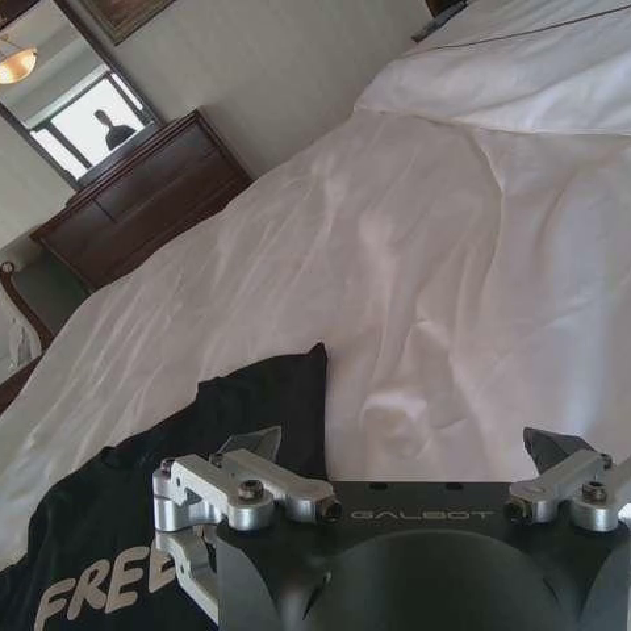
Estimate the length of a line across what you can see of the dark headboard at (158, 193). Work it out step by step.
True size: about 112.0 cm
Opposite edges: (66, 265), (223, 144)
Apparent size = sqrt((223 - 66)^2 + (265 - 144)^2) = 198 px
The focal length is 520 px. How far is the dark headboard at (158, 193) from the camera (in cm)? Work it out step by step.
Depth = focal length * true size / apparent size = 520 * 112.0 / 198 = 294.1 cm
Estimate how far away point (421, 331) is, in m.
0.494
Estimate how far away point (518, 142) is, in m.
0.701
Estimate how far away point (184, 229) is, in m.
2.962
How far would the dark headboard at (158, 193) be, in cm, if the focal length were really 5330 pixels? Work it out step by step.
Depth = focal length * true size / apparent size = 5330 * 112.0 / 198 = 3014.9 cm
